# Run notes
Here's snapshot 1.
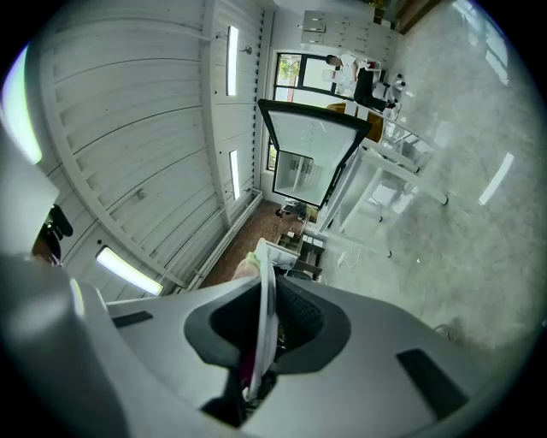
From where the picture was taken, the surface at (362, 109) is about 3 feet away.
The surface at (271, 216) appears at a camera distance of 15 feet.
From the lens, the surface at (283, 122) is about 2 feet away.
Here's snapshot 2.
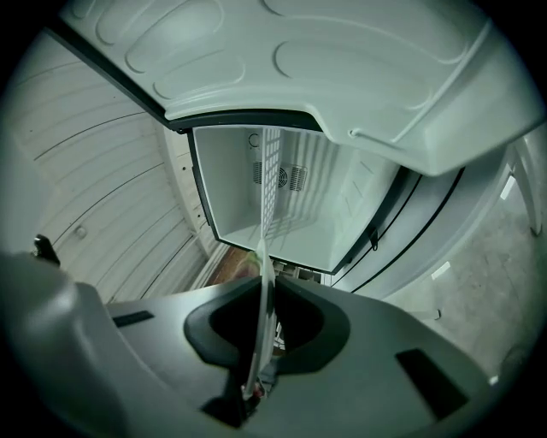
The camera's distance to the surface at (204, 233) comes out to 9 feet.
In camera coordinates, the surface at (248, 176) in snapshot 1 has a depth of 14 feet.
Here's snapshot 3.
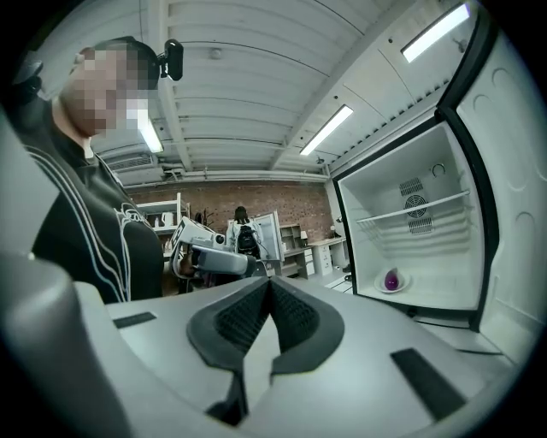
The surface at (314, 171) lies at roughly 13 feet from the camera.
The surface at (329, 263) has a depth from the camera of 9 feet.
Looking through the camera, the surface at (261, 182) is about 11 feet away.
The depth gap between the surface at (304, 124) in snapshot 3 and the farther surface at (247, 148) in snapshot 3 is 2 feet.
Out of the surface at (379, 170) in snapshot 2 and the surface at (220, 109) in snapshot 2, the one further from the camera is the surface at (379, 170) in snapshot 2.
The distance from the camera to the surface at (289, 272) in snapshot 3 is 10 feet.
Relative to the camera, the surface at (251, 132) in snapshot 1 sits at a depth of 11 feet.
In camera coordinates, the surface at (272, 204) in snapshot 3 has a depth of 11 feet.
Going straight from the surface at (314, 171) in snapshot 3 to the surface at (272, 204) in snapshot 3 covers 6 feet.
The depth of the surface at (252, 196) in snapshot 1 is 16 feet.
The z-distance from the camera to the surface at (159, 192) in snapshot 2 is 5 feet.
